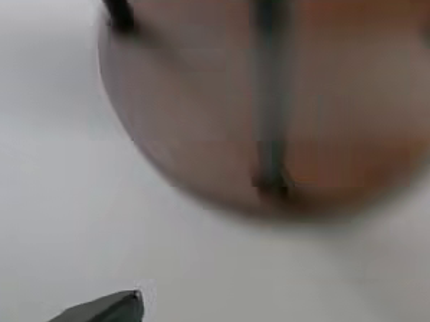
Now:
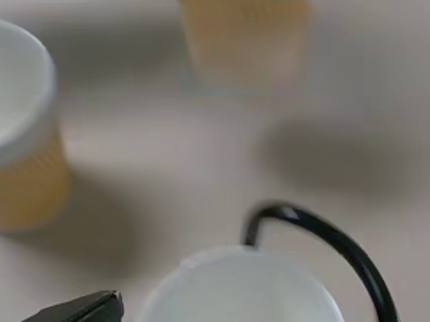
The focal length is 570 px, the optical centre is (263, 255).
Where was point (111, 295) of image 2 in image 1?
on the gripper
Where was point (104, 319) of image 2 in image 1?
on the gripper
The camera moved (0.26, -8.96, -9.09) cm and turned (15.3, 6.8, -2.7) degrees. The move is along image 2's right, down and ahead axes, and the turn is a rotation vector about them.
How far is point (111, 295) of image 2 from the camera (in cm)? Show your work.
Match in image 1: it moves with the camera, so can't triangulate
Estimated depth ≈ 10.2 cm
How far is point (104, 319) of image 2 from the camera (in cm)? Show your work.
Match in image 1: it moves with the camera, so can't triangulate
Estimated depth ≈ 9.5 cm
